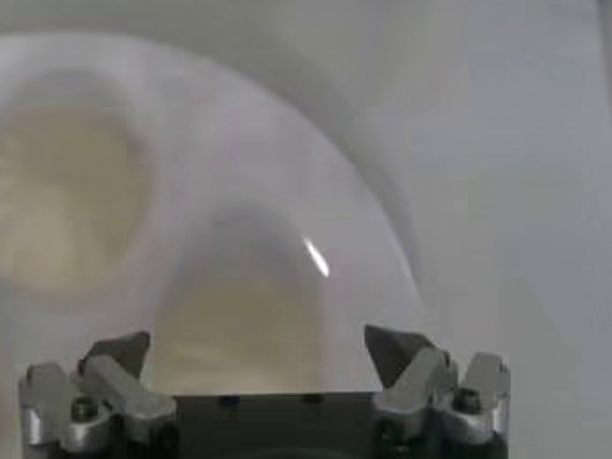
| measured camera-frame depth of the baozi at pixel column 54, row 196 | 0.260 m |
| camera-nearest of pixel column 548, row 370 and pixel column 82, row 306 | pixel column 82, row 306 |
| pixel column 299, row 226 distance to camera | 0.297 m |
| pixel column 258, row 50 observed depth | 0.314 m |
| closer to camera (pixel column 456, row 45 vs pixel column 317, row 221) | pixel column 317, row 221 |
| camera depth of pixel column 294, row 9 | 0.325 m |
